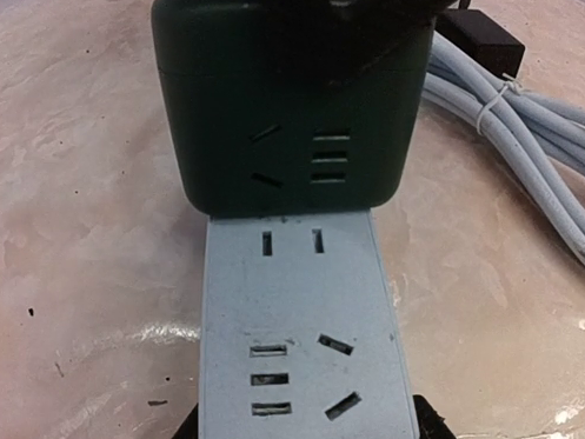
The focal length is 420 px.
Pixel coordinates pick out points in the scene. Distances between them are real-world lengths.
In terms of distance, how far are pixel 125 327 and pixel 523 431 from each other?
12.1cm

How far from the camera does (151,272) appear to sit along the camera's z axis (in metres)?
0.13

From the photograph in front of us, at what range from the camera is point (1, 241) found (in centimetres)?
13.9

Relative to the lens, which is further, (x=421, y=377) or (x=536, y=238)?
(x=536, y=238)

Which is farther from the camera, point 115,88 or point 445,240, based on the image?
point 115,88

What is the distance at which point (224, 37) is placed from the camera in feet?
0.23

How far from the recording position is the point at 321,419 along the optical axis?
0.245 ft

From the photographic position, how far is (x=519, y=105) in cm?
15.0

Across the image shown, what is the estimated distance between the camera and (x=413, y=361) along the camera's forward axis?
0.364 ft

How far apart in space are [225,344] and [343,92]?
0.06 metres

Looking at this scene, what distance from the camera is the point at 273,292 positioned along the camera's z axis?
9.3 centimetres

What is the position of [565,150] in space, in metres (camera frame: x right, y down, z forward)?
(0.115, -0.029, 0.148)

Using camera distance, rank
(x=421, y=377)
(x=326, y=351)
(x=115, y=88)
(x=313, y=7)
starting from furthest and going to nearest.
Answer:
(x=115, y=88) → (x=421, y=377) → (x=326, y=351) → (x=313, y=7)

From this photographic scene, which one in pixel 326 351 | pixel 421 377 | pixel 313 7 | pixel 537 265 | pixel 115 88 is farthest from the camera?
pixel 115 88

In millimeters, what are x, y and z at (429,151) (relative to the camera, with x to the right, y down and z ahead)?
(58, -29, 169)

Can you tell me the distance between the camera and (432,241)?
0.14 m

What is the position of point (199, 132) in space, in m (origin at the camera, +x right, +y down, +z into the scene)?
(-0.019, -0.018, 0.084)

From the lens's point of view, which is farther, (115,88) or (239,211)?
(115,88)

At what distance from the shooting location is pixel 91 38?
0.833 ft

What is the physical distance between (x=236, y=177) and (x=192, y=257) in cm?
5.0

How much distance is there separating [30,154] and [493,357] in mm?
209

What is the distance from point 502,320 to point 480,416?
1.28 inches

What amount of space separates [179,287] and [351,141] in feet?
0.24
